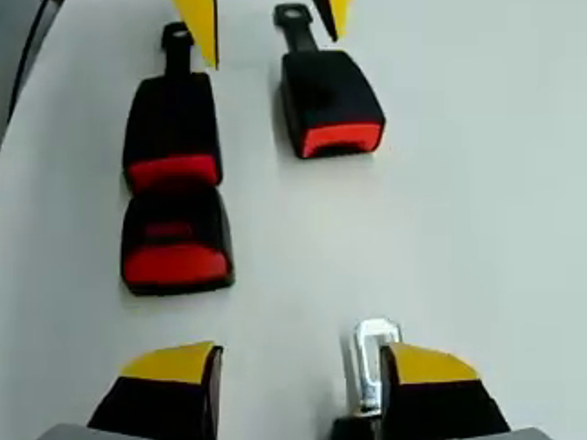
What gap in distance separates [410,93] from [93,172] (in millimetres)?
222

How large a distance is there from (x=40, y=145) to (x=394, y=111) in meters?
0.243

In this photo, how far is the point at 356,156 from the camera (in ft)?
0.754

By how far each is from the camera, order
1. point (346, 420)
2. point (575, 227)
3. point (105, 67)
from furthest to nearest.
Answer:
point (105, 67) > point (575, 227) > point (346, 420)

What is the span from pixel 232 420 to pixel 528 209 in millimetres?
216

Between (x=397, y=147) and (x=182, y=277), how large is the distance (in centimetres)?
15.3

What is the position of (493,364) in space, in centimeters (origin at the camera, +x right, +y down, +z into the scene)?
(10.7, 8.2, 17.9)

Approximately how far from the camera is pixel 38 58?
250mm

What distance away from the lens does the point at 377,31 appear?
11.40 inches

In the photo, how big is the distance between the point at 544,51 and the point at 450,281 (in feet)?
0.953

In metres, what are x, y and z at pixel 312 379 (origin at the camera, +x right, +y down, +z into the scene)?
(0.009, 0.076, 0.173)

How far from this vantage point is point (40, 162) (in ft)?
0.687

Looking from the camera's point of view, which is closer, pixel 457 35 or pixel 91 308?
pixel 91 308

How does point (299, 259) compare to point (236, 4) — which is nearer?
point (299, 259)

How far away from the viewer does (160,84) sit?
0.208 m

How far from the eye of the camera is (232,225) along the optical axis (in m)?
0.204

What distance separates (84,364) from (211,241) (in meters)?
0.094

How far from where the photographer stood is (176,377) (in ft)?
0.290

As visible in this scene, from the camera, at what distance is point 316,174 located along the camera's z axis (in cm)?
22.2

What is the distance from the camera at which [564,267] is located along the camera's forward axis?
20.6cm

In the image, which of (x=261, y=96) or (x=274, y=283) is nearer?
(x=274, y=283)

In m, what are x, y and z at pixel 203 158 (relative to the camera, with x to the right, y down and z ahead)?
(-0.044, -0.030, 0.185)

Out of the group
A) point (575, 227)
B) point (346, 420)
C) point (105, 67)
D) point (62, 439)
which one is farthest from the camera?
point (105, 67)
